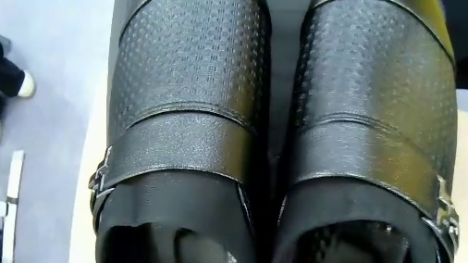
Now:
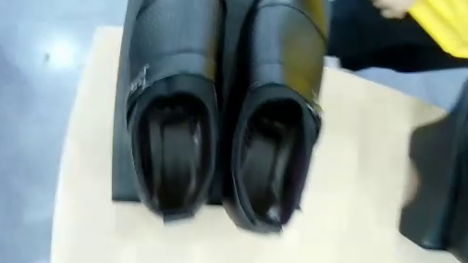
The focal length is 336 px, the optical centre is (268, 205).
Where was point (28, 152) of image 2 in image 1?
hidden
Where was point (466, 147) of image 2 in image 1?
out of view
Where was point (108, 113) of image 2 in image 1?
hidden
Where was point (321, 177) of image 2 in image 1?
out of view
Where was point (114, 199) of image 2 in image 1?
out of view
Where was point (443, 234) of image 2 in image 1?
out of view
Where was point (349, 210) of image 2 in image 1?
out of view
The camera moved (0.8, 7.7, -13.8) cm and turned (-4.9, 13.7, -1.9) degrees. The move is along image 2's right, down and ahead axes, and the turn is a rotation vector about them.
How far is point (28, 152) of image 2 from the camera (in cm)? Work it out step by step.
Same point in image 1: hidden, so can't triangulate
Depth ≈ 111.6 cm
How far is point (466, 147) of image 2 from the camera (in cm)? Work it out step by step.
Same point in image 1: out of view, so can't triangulate
Depth ≈ 38.9 cm
